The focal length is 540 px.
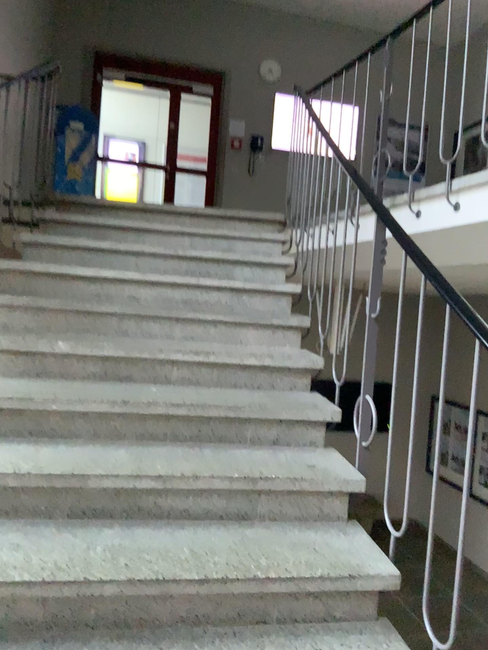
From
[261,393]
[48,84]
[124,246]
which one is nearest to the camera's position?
[261,393]

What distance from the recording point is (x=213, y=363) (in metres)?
2.35

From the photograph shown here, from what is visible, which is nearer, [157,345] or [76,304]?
[157,345]

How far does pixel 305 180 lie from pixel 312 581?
2.65 meters

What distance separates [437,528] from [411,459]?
0.63 ft

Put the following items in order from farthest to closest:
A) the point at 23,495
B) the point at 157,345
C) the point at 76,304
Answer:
the point at 76,304 > the point at 157,345 > the point at 23,495

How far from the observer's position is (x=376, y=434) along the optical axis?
6.21ft

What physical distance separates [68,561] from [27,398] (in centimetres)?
70

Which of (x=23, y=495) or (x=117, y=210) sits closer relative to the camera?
(x=23, y=495)

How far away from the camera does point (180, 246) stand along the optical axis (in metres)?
3.41

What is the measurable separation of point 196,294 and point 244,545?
1505 millimetres

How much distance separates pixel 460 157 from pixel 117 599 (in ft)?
7.28

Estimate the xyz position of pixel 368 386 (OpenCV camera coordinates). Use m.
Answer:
(0.44, 0.24, 1.89)

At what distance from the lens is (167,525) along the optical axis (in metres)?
1.71

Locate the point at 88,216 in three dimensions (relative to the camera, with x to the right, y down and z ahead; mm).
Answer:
(-1027, -681, 3623)

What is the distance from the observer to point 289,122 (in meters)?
3.94

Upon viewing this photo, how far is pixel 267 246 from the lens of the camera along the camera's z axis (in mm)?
3521

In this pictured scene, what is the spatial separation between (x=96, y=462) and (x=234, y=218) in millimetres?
2413

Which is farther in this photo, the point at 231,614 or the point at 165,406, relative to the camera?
the point at 165,406

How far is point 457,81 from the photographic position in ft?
8.10

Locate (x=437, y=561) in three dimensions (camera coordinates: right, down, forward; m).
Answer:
(0.53, 0.67, 1.49)

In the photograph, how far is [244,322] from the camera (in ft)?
8.71

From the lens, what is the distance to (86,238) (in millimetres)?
3193
